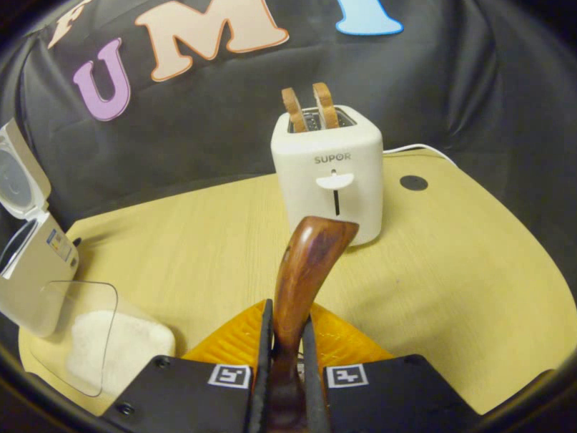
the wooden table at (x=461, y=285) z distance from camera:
221 mm.
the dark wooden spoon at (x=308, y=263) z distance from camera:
94 mm.
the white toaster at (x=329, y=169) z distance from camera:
233 mm.
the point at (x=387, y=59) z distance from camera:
391 mm.
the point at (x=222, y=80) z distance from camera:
463 mm.
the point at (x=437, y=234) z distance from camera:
295 mm.
